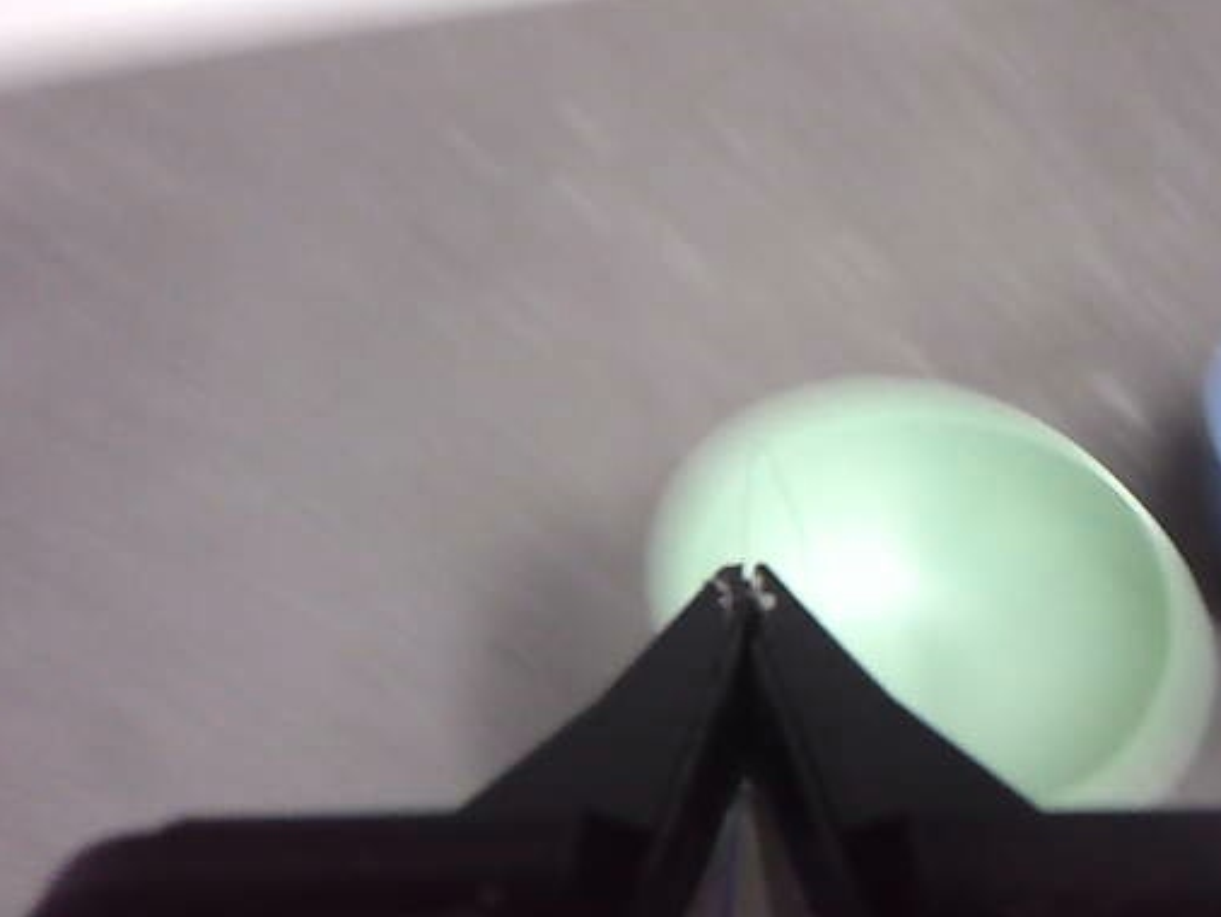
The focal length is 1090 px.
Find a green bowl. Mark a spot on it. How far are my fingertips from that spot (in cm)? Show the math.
Where the fingertips would meet: pixel (753, 643), depth ≈ 12.3 cm
Green bowl: pixel (971, 553), depth ≈ 38.5 cm
Ahead = object depth - fingertip depth = 38.5 - 12.3 = 26.2 cm
Right of the fingertips ≈ 7.8 cm
Down from the fingertips ≈ 3.1 cm
Distance = √(ahead² + right² + down²) = √(26.2² + 7.8² + 3.1²) = 27.5 cm
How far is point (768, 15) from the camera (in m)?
0.75
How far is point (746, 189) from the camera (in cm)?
60.2
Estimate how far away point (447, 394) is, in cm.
48.9
